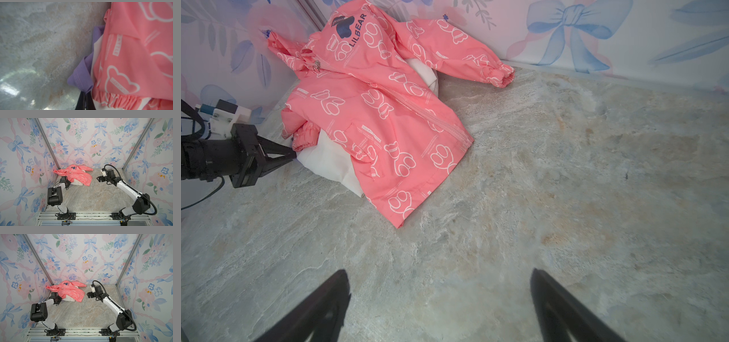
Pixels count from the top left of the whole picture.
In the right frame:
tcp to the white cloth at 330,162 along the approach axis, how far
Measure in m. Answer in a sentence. The fingertips would draw even with the white cloth at 330,162 after a forward move of 0.276 m.
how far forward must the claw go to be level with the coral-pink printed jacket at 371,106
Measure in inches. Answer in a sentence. Moving straight along its axis, the tool tip reaches the level of the coral-pink printed jacket at 371,106 after 11.6 in.
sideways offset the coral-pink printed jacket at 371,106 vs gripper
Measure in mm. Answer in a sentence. To line the gripper up with the coral-pink printed jacket at 371,106, it needs to move 119 mm to the left.
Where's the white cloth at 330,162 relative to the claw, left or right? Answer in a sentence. Relative to the end effector, the white cloth at 330,162 falls on the left.
